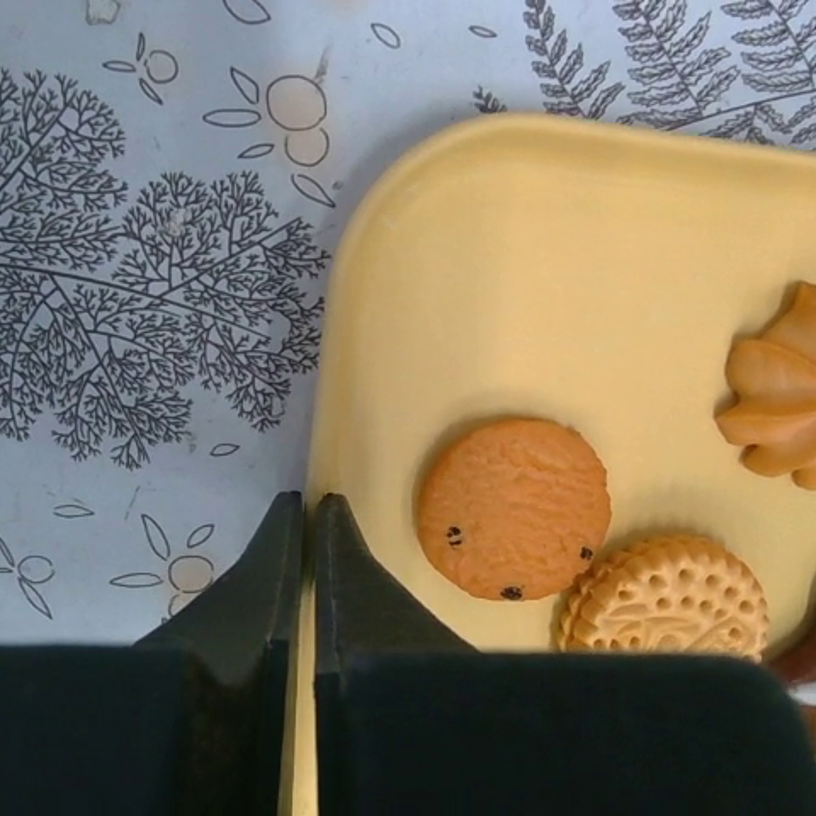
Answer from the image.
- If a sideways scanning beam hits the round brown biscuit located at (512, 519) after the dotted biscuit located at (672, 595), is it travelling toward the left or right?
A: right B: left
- B
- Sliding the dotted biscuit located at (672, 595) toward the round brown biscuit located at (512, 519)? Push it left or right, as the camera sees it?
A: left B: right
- A
